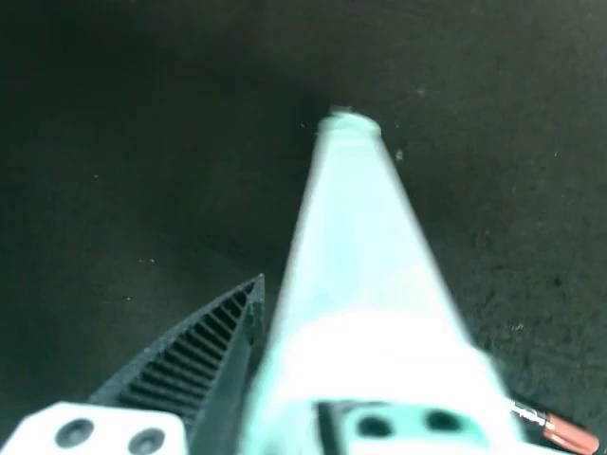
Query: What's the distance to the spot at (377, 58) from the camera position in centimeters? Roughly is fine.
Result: 27 centimetres.
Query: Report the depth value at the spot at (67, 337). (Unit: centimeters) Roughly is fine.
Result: I'd estimate 26 centimetres.
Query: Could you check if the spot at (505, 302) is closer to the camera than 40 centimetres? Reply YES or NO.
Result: YES.
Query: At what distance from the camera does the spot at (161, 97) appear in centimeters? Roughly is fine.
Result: Its depth is about 26 centimetres.
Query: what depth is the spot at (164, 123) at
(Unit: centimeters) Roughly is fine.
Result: 26 centimetres or so.
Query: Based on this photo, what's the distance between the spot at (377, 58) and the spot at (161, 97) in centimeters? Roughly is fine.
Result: 13 centimetres or so.
